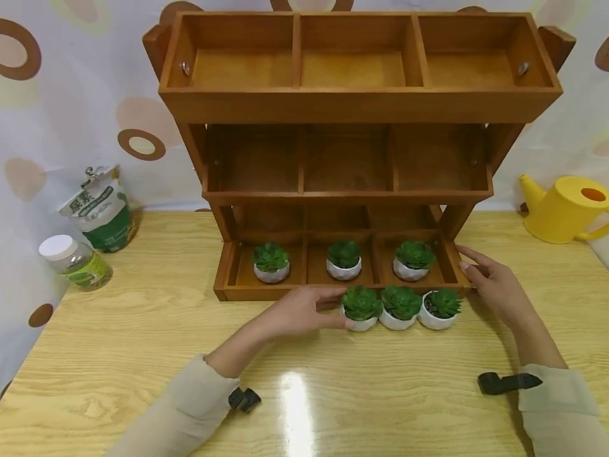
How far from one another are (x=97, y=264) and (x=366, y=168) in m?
0.482

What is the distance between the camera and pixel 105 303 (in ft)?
1.819

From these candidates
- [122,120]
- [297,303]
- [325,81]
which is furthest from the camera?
[122,120]

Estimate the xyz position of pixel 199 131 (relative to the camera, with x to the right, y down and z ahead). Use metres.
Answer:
(-0.146, -0.149, 0.444)

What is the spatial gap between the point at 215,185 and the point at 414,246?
0.349 m

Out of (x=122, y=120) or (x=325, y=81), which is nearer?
(x=325, y=81)

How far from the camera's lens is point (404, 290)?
489 mm

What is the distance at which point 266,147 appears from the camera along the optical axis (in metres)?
0.481

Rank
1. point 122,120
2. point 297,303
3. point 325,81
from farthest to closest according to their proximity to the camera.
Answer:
1. point 122,120
2. point 297,303
3. point 325,81

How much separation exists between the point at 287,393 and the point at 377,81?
0.469 metres

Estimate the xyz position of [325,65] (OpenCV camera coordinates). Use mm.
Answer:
(26, -218, 380)

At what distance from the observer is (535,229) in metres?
0.628

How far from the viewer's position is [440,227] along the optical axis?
0.584 meters

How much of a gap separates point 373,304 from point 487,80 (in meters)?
0.361

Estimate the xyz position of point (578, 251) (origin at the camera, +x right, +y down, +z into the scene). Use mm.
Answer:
(551, 50, 607)

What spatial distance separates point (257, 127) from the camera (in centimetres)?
48.0

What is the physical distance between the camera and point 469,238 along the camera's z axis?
62.1 centimetres

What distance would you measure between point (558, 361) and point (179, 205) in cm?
71.6

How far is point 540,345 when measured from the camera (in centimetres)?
39.3

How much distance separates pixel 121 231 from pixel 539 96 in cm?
67.5

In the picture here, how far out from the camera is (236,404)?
0.390 metres
